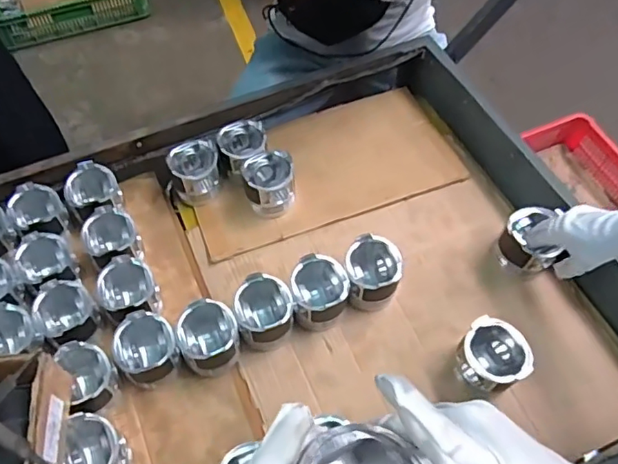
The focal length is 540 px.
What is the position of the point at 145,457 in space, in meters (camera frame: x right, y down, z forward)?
(-0.218, 0.302, 0.709)

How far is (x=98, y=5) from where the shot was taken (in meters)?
2.072

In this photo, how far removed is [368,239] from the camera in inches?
31.76

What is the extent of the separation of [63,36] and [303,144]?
5.181 ft

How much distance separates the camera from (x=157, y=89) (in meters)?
2.011

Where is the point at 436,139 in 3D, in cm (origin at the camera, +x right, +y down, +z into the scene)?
(23.1, -16.7, 100.2)

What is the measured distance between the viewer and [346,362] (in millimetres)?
787

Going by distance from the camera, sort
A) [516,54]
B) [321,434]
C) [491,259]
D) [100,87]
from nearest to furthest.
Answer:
[321,434] → [491,259] → [100,87] → [516,54]

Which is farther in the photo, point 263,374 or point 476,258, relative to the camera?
point 476,258

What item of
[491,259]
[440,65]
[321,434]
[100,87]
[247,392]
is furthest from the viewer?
[100,87]

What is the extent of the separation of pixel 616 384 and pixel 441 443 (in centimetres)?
65.3

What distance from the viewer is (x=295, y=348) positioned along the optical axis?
79.2 centimetres

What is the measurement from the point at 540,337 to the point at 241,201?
0.509m

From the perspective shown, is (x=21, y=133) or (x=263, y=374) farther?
(x=21, y=133)

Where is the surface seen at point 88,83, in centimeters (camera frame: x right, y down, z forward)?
(-80.8, -54.6, 193.0)

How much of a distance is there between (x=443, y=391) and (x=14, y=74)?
835mm

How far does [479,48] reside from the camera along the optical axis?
2.237 meters

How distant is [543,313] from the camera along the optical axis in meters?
0.836

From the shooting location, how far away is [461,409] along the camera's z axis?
0.295 meters

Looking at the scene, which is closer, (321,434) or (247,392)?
(321,434)

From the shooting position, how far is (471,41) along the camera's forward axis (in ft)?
3.341

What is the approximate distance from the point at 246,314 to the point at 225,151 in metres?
0.293

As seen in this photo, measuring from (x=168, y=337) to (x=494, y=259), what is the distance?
512mm
